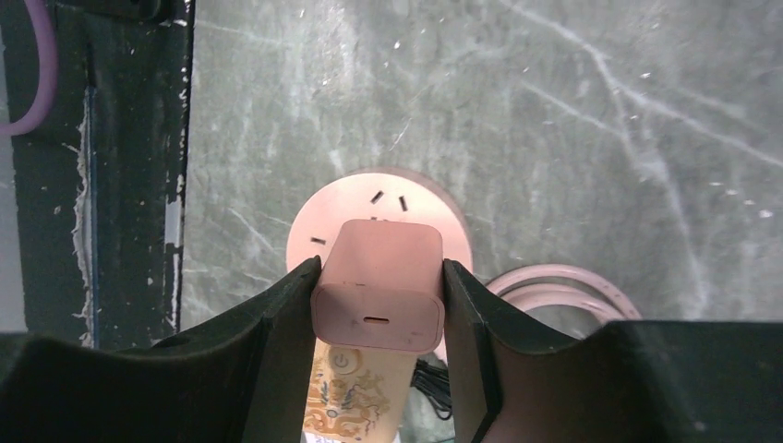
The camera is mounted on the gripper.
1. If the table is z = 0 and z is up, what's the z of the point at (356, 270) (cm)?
roughly 10 centimeters
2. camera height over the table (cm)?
roughly 23 centimeters
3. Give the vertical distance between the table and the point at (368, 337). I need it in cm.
roughly 11 centimeters
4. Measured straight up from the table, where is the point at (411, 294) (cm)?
roughly 11 centimeters
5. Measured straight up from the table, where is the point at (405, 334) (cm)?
roughly 11 centimeters
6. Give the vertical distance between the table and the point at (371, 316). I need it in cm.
roughly 11 centimeters
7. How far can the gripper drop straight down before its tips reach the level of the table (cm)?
roughly 9 centimeters
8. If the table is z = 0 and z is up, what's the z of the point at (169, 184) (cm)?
roughly 0 centimeters
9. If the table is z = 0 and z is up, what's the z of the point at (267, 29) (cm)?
roughly 0 centimeters
